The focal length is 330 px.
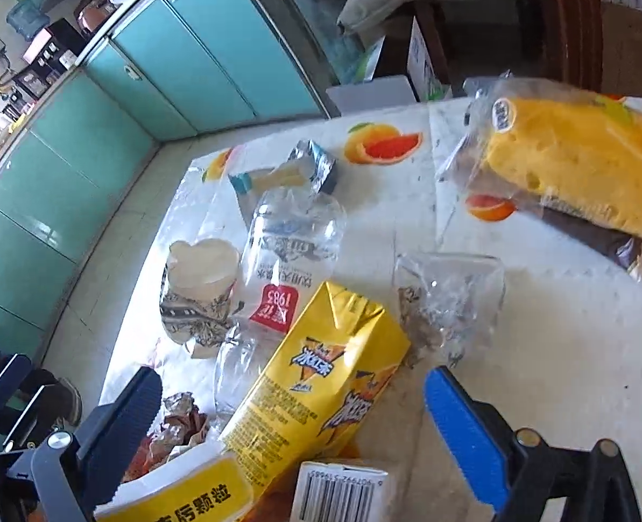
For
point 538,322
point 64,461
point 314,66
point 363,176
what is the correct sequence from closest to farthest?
1. point 64,461
2. point 538,322
3. point 363,176
4. point 314,66

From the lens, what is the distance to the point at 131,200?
4.979 ft

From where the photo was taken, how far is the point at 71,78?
1.13m

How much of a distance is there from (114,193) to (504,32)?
6.563ft

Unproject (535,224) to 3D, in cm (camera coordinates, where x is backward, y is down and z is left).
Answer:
(-17.8, -2.4, -13.7)

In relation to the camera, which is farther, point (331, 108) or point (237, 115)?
point (237, 115)

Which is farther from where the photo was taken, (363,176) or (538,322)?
(363,176)

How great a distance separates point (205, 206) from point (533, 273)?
0.30 metres

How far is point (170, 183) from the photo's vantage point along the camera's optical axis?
138.4 centimetres

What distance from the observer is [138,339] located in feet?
0.92

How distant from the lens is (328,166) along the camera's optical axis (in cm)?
25.6

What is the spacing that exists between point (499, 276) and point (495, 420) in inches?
4.29

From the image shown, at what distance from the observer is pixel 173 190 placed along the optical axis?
133.8cm

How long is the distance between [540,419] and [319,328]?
12.5cm

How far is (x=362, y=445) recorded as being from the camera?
0.526 feet

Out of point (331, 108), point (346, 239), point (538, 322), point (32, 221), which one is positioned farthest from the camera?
point (32, 221)

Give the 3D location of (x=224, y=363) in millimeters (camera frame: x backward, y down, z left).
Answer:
(-170, 56, 52)

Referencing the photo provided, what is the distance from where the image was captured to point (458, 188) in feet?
0.70

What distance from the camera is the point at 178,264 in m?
0.19

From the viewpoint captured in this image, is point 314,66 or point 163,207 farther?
point 163,207

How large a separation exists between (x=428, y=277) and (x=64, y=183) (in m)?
1.77

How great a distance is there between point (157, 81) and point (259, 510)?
4.994 feet

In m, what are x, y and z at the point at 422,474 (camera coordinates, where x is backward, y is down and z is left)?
(-0.139, 0.108, -0.055)
